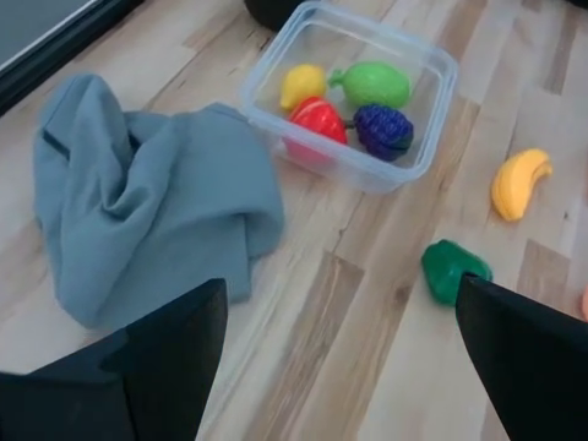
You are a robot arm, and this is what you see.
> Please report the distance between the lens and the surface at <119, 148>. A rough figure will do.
12 in
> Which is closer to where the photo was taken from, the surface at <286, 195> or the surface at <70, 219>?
the surface at <70, 219>
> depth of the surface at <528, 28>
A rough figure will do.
22 in
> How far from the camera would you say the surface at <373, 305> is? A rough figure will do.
13 in
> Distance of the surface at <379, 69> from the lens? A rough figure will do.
16 in
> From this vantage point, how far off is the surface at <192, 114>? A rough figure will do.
14 in
